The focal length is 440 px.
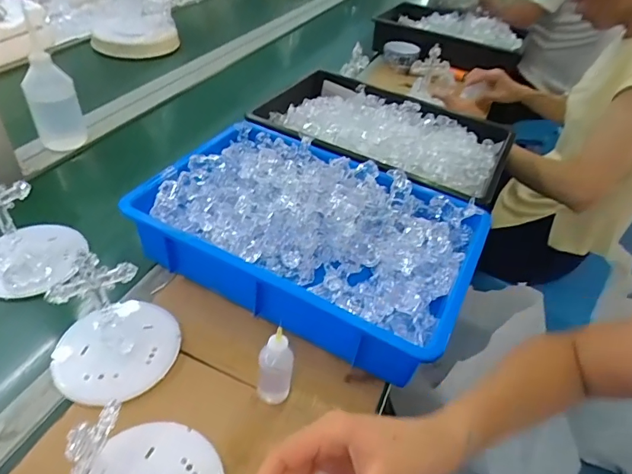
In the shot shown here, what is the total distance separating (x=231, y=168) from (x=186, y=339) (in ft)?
0.845

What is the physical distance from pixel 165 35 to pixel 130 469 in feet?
3.680

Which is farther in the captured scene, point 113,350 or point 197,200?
point 197,200

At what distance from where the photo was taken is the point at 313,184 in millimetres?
619

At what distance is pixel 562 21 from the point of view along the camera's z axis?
49.61 inches

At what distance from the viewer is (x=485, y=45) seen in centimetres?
111.7

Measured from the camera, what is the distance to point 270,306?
508mm

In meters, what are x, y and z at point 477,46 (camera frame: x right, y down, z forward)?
(0.409, -0.483, 1.125)

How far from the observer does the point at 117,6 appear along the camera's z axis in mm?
1297

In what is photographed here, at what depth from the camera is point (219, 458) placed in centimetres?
42.1

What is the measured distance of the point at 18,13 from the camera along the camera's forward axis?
1076mm

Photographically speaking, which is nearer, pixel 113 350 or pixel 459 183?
pixel 113 350

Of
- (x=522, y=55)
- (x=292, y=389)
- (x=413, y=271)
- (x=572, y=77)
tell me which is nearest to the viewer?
(x=292, y=389)

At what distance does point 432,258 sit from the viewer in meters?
0.544

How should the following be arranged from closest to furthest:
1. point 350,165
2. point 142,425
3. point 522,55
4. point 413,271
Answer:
1. point 142,425
2. point 413,271
3. point 350,165
4. point 522,55

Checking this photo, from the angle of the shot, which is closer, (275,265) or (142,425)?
(142,425)

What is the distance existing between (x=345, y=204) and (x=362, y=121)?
0.786 feet

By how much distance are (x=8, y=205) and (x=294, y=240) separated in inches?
14.36

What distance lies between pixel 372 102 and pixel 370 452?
28.82 inches

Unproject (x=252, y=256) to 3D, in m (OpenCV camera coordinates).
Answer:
(-0.080, 0.025, 0.557)

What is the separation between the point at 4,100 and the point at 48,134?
0.924 ft

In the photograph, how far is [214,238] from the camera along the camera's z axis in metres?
0.549

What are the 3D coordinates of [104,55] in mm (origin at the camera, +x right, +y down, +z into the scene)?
(-565, -483, 1183)
